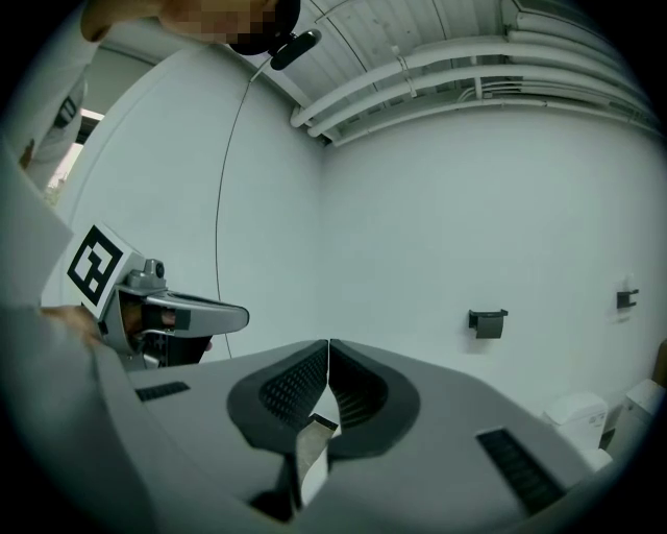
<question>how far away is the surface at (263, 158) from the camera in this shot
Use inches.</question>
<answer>36.0</answer>
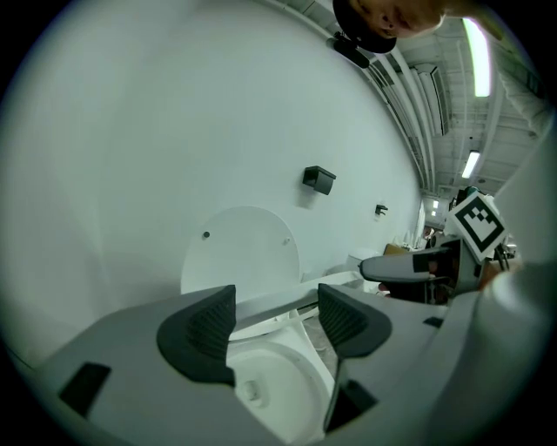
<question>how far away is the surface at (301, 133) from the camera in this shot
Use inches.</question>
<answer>27.4</answer>
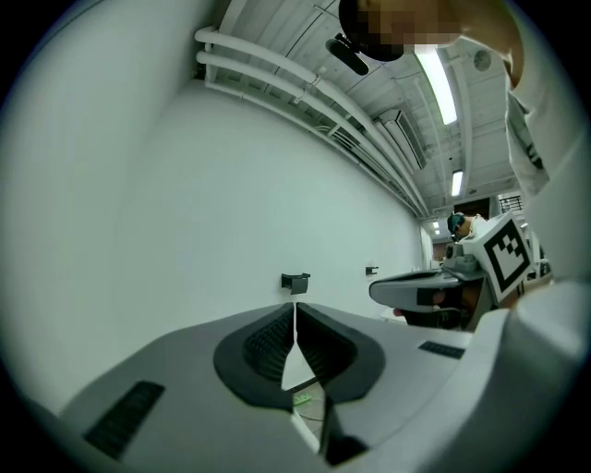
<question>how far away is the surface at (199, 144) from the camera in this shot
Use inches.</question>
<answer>29.5</answer>
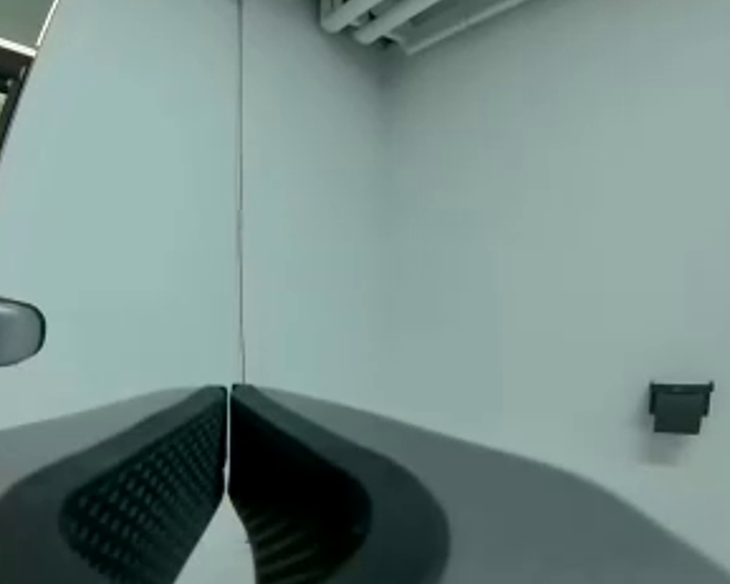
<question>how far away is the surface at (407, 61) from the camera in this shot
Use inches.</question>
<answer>73.5</answer>
